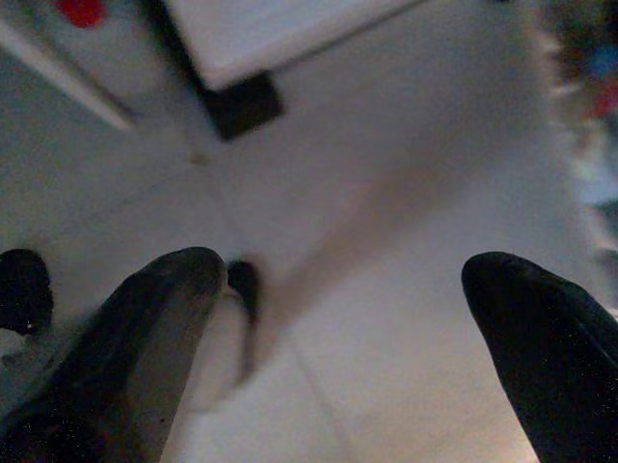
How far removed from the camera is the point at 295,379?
1.957 feet

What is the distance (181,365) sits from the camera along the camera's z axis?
0.077 metres

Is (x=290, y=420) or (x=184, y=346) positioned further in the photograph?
(x=290, y=420)

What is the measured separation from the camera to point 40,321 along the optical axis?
21.94 inches

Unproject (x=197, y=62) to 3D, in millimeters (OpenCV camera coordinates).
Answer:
(-157, -232, 549)

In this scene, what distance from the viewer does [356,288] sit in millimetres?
605

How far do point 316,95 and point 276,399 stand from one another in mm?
469

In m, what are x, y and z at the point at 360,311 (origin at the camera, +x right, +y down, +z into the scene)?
(0.081, 0.131, 0.606)

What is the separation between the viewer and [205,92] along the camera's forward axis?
0.578m

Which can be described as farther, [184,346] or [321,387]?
[321,387]

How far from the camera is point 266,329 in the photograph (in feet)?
1.966

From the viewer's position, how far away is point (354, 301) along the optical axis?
60.5 centimetres

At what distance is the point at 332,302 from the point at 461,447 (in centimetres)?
32.4

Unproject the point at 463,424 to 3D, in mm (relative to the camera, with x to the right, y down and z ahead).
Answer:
(252, 324, 633)

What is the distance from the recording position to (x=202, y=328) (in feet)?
0.301

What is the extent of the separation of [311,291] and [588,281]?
0.463 metres

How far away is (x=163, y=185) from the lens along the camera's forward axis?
58.6 centimetres

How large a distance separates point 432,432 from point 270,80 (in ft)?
2.014

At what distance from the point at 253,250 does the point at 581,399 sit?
546 mm

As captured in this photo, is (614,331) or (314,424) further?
(314,424)

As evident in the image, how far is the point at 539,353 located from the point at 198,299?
0.230 feet
